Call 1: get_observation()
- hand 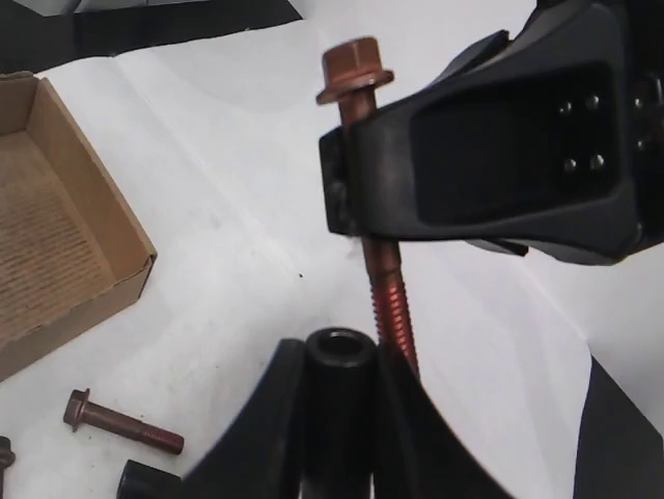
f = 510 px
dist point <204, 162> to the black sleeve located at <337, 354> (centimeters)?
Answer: 33.1 cm
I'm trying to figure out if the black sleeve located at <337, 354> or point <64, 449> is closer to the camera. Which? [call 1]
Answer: the black sleeve located at <337, 354>
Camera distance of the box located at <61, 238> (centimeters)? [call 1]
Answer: 31.0 cm
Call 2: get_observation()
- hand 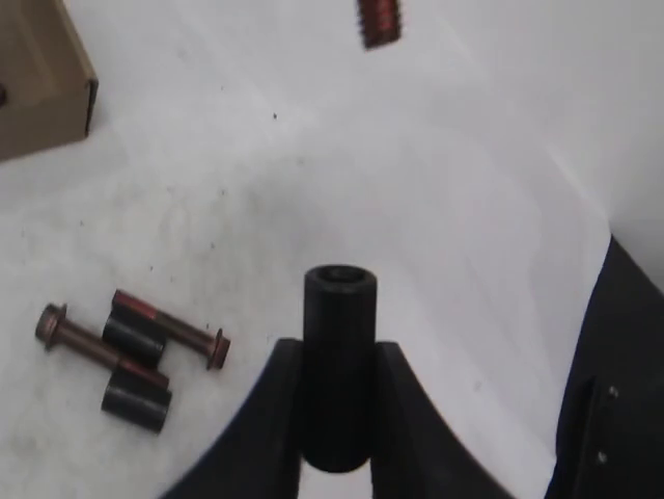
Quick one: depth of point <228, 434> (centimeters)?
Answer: 8.3 cm
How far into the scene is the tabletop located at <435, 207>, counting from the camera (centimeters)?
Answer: 40.2 cm
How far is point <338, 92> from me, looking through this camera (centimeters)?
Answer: 41.6 cm
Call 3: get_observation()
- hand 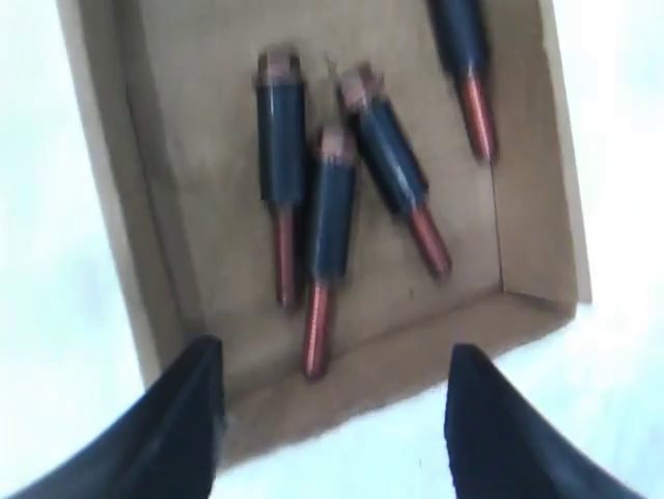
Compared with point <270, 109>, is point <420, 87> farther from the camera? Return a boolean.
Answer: true
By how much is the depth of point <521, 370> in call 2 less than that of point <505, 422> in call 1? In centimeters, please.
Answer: 6.2 cm
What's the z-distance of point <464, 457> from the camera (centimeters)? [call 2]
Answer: 8.0 cm
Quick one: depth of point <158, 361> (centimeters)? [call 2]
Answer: 24.7 cm
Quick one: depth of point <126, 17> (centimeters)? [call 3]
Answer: 15.1 cm
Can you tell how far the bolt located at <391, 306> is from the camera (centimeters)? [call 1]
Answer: 11.3 cm
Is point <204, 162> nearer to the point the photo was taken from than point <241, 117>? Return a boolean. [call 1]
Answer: true
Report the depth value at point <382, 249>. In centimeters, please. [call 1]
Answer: 10.9 cm
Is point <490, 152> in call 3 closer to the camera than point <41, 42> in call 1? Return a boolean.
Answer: true
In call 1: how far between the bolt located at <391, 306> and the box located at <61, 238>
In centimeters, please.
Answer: 26.5 cm
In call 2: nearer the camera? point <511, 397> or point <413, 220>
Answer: point <511, 397>
